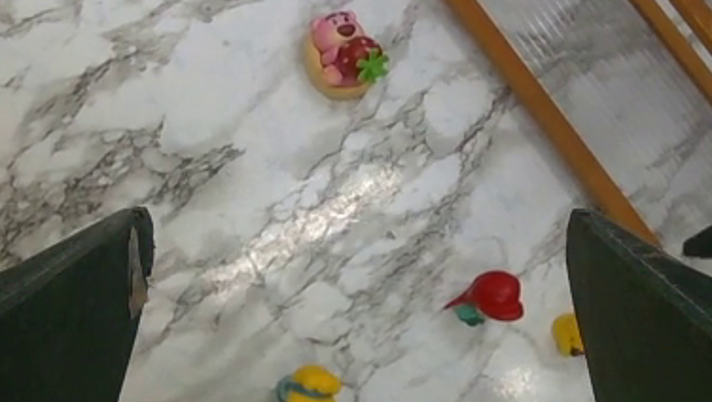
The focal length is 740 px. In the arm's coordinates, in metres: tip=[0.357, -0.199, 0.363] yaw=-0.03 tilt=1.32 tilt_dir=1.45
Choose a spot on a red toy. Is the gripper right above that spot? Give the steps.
Red toy: pixel (493, 294)
Going straight down, the gripper lands at: (181, 388)
Error right in the image ≈ 0.189 m
Error up in the image ≈ 0.061 m
Image right, in the arm's axes = (cos(yaw), sin(yaw)) = (cos(-0.03), sin(-0.03)) = (1.000, -0.030)
Image up, in the arm's axes = (-sin(yaw), cos(yaw)) = (0.030, 1.000)
Move = error right · image right + error up · image up = 0.189 · (1.000, -0.030) + 0.061 · (0.030, 1.000) = (0.191, 0.055) m
Target = tip + move = (0.357, -0.199) + (0.191, 0.055) = (0.548, -0.144) m
Distance to move = √(0.191² + 0.055²) = 0.199 m
Lined up (within 0.02 m)? 0.199 ≥ 0.02, so no
